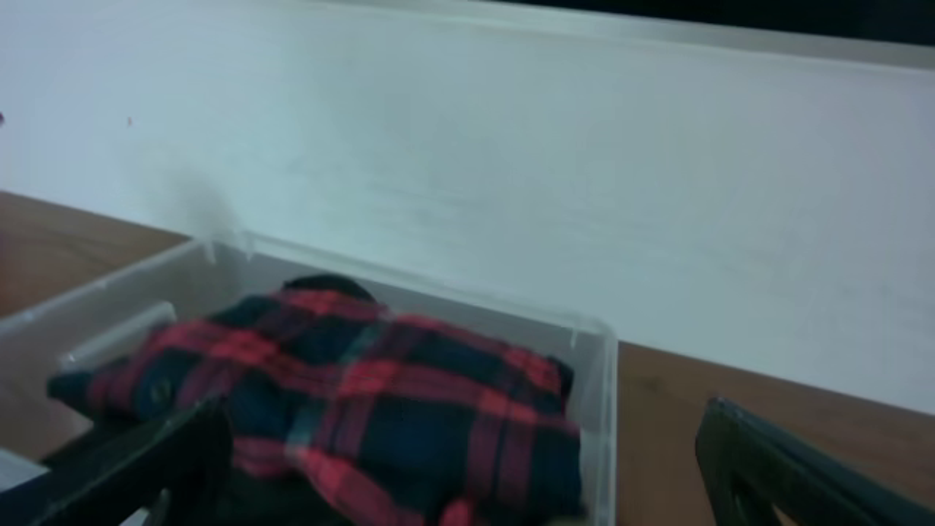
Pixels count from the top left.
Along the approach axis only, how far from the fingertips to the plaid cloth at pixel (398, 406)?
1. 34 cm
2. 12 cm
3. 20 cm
2
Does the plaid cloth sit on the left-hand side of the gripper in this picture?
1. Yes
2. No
1
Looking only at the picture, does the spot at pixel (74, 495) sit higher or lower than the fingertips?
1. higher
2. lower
2
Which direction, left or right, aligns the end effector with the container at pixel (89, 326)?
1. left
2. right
1
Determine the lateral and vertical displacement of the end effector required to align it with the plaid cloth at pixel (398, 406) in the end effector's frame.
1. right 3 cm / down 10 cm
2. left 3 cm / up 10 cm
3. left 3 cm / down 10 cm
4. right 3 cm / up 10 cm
3
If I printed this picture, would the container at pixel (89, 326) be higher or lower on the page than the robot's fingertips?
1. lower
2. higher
2
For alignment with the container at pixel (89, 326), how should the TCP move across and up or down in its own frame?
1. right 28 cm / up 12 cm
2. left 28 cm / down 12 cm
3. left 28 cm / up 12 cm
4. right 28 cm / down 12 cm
2
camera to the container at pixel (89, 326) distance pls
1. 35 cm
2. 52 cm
1
